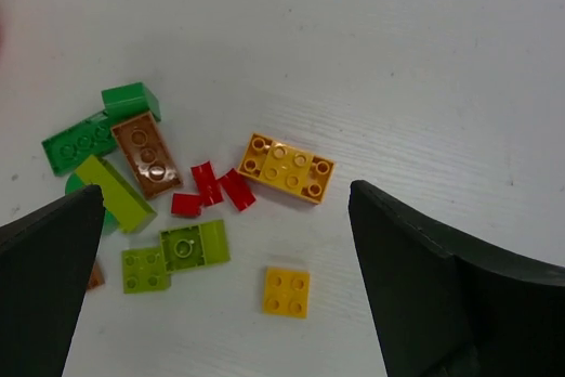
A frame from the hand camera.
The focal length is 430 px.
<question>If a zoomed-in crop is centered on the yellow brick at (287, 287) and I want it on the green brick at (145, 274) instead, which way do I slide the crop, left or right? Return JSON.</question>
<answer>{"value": "left"}</answer>
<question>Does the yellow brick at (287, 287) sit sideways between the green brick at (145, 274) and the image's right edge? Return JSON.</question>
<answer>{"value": "yes"}</answer>
